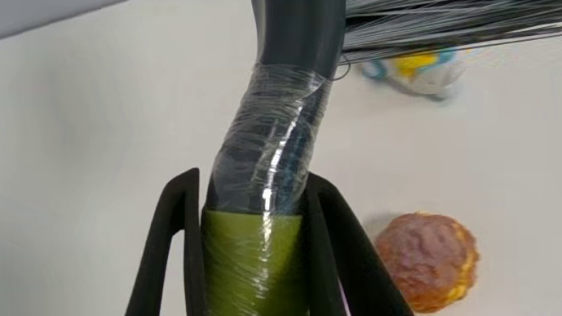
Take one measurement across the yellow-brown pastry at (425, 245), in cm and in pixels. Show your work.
Real span ≈ 6.9 cm
Edge pixels: (409, 214), (454, 300)
Span in pixels = √((454 − 409)² + (300 − 214)²) = 97 px
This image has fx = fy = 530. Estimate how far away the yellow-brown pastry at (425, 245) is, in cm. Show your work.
Depth = focal length × real span / span in pixels = 530 × 6.9 / 97 = 37.7 cm
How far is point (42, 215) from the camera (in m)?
0.49
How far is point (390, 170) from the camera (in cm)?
46.0
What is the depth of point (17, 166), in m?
0.51
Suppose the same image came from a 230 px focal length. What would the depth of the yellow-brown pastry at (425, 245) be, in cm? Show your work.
Depth = focal length × real span / span in pixels = 230 × 6.9 / 97 = 16.4 cm
